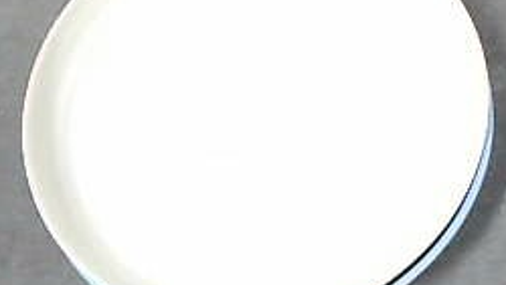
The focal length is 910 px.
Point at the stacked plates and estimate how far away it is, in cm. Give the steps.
Position in the image: (256, 114)
Opposite edges: (31, 188), (485, 58)
Size in pixels = √((485 - 31)² + (188 - 58)²) = 472 px
Physical size ≈ 20.8 cm
Depth = focal length · physical size / size in pixels = 910 · 20.8 / 472 = 40.1 cm
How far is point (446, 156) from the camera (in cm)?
38.2
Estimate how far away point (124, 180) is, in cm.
42.3
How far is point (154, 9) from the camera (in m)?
0.455
